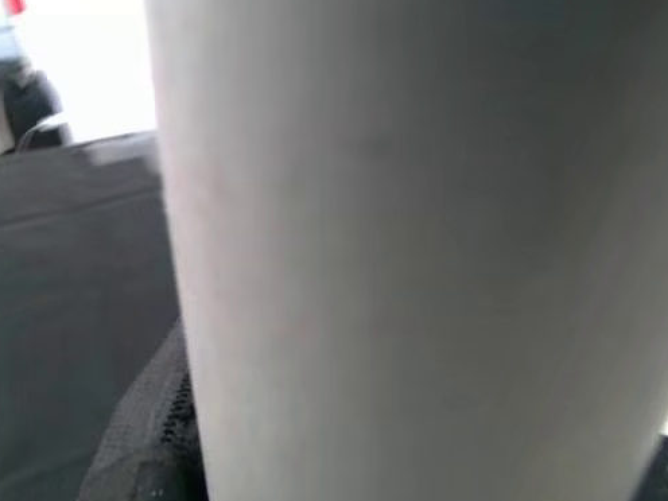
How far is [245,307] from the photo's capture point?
5.6 cm

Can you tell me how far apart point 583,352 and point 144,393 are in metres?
0.05

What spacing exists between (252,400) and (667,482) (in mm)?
51

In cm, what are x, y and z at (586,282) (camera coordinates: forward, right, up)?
(4.9, 2.2, -0.3)

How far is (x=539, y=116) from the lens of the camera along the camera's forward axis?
0.04 meters

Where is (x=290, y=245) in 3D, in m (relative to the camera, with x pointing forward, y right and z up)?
(0.051, -0.004, 0.000)

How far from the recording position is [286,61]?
0.04 m

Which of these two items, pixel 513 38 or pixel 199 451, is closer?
pixel 513 38

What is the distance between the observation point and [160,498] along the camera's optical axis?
0.06m

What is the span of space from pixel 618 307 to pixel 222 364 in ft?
0.13

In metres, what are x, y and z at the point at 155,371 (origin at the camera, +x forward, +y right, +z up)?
(0.070, -0.023, -0.016)

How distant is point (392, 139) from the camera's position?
4.5 cm

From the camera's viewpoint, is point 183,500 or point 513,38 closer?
point 513,38

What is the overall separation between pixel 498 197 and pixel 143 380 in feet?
0.17

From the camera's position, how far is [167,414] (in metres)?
0.07

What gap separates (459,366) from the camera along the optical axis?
53 mm

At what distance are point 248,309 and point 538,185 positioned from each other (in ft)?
0.10

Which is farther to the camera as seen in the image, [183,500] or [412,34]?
[183,500]

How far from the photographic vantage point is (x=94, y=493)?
60 millimetres

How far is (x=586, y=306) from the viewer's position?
5.0 cm
